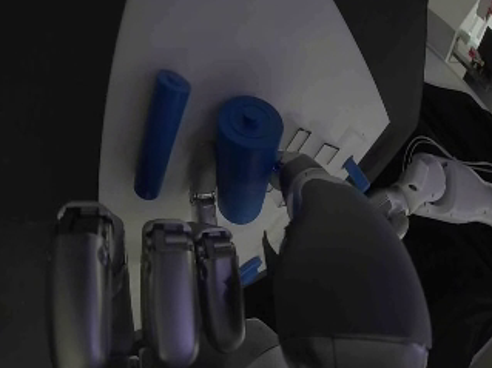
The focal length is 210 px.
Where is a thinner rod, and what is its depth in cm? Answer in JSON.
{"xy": [159, 133], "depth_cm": 7.9}
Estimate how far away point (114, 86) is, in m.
0.067
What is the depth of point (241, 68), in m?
0.094
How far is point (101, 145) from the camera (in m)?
0.081
